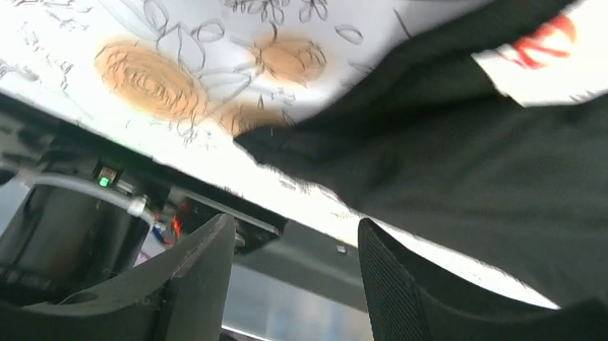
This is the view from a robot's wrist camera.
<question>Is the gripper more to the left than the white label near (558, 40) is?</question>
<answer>yes</answer>
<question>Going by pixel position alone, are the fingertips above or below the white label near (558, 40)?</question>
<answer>below</answer>
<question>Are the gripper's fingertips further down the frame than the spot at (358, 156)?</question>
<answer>yes</answer>
